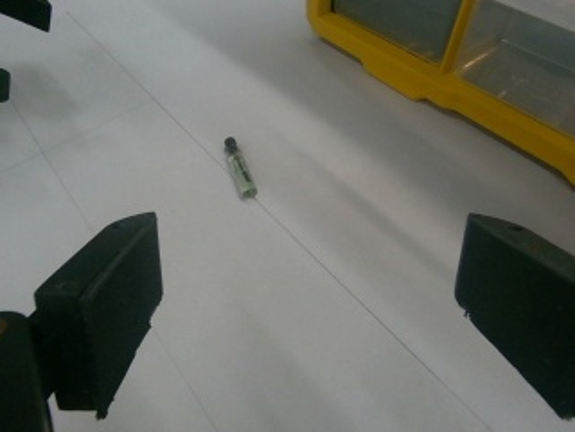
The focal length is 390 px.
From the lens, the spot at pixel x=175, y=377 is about 7.4 inches away.
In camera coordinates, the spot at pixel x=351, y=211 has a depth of 9.6 inches.
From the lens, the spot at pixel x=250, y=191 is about 9.8 inches away.
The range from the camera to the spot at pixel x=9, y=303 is 8.3 inches.
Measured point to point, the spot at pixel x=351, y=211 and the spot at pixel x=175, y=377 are 5.3 inches apart.
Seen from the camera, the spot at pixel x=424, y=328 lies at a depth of 7.9 inches.
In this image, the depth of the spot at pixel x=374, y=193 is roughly 9.9 inches.
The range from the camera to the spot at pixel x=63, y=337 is 2.5 inches.
